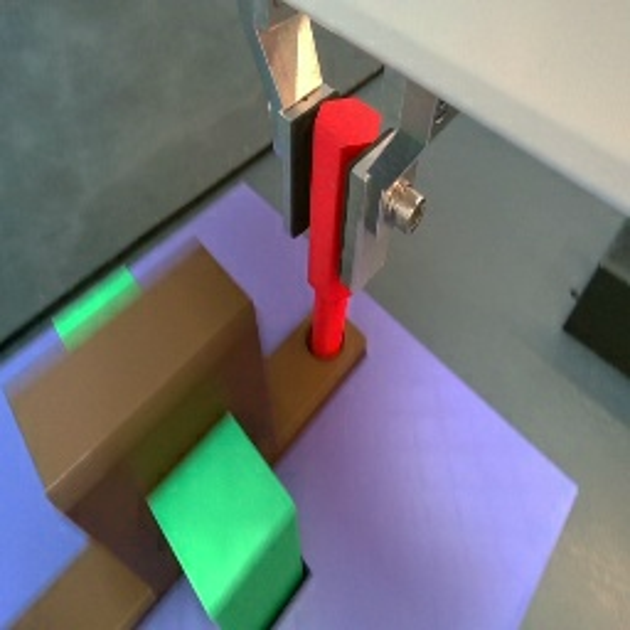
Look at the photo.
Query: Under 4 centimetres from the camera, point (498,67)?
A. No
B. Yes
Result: A
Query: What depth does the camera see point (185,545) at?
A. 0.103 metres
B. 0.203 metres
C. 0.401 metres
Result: A
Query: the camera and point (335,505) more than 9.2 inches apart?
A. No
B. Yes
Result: A
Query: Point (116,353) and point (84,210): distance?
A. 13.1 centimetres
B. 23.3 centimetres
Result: B
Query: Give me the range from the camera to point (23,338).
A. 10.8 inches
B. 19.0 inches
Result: A
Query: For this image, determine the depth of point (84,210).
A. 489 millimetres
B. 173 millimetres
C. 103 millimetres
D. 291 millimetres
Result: D
